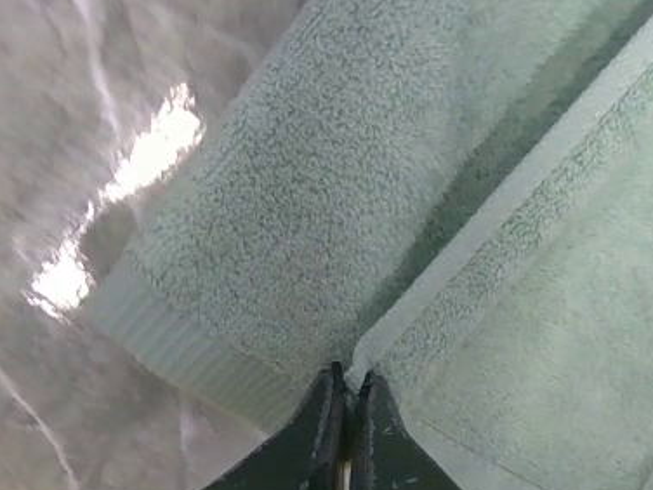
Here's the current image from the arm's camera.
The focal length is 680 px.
1. In terms of distance to the camera, which is greater: pixel [388, 459] or pixel [165, 61]?
pixel [165, 61]
2. Compute the depth of pixel [507, 164] in camera coordinates. Report lengths in millimetres. Number only.
158
3. Could you estimate how far pixel [313, 212] is from the camera? Report lengths in millimetres. Number only.
157
4. Find the distance between pixel [490, 72] and the camera. Report lengths in millimetres. Number only.
154
5. What's the distance to pixel [462, 332] from the camera position? Report lengths in millimetres. Number only.
165
6. What's the length of the vector from pixel [313, 212] to pixel [124, 113]? Report lengths in millimetres. Number only.
45
7. How far off is pixel [165, 61] from pixel [507, 164]? Report lengths in millimetres. Number only.
78
